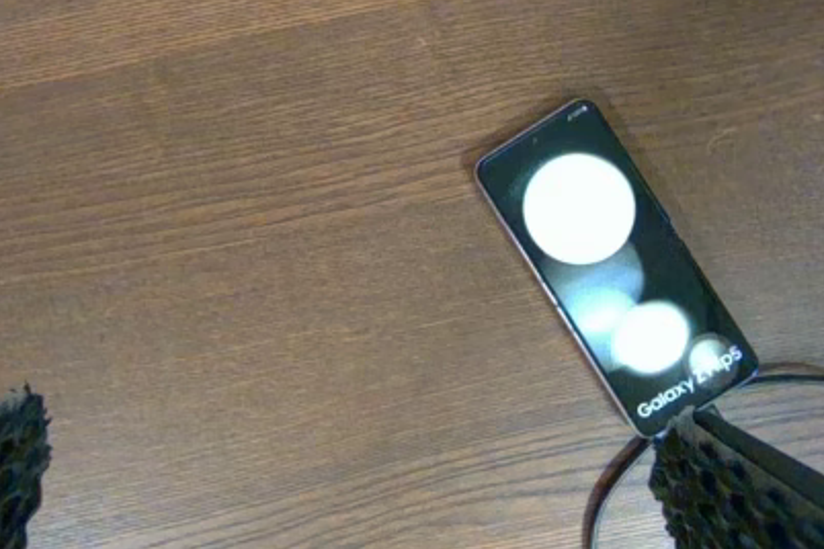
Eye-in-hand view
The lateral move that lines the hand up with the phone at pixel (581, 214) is 10.8 centimetres to the right.
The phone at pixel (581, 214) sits 33.5 centimetres from the camera.
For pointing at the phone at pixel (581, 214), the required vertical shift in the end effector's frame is down.
